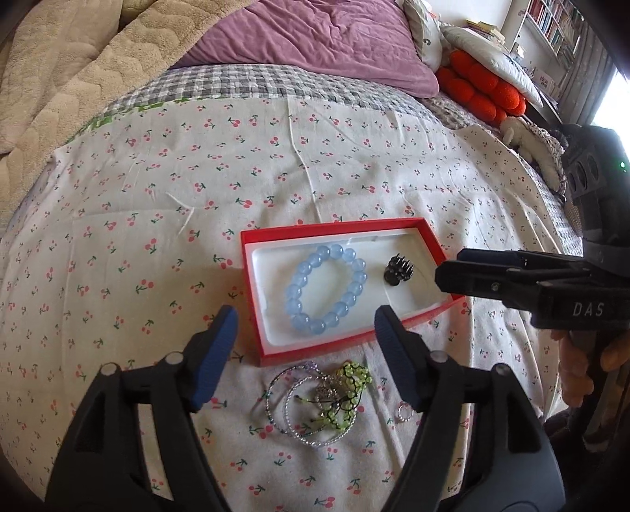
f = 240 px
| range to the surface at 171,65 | 33.5 cm |
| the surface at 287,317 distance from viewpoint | 16.2 cm |
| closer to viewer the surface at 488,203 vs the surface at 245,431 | the surface at 245,431 |
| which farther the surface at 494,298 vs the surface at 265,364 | the surface at 265,364 |
